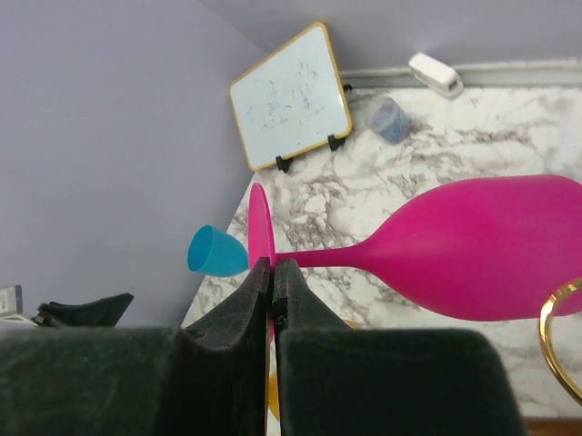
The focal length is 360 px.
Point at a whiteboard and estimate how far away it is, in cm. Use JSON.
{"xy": [289, 104], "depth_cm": 72.5}
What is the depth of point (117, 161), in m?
0.755
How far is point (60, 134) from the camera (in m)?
0.687
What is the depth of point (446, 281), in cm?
16.8
